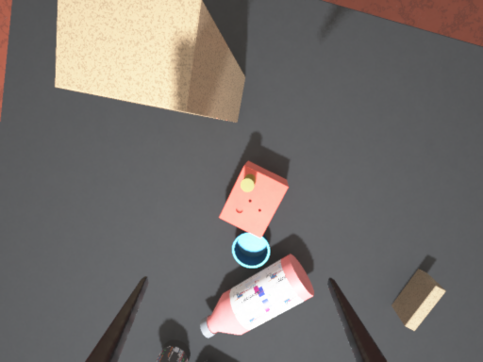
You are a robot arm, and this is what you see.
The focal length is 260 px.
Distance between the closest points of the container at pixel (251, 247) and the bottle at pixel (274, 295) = 0.8 cm
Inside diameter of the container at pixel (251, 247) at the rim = 5.2 cm
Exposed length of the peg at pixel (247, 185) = 3.5 cm
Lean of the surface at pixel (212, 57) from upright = 0 degrees
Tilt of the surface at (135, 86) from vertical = 90 degrees
